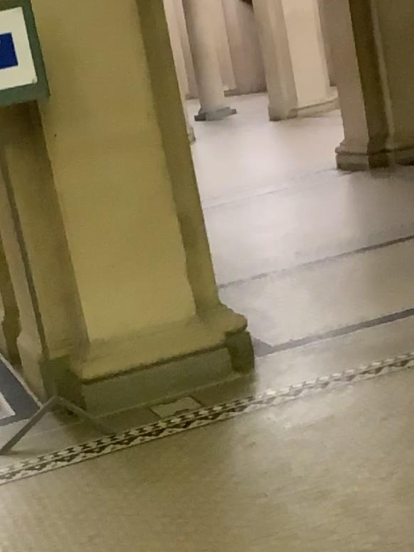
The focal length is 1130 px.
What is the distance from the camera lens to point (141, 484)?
13.3 ft

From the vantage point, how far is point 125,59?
4.91m

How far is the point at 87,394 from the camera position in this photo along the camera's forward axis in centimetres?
476

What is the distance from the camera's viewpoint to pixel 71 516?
3879 millimetres

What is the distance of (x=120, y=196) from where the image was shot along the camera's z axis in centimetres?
496

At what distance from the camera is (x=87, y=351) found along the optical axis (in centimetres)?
492

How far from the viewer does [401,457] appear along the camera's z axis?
3860 millimetres

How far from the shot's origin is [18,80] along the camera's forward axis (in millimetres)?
4594
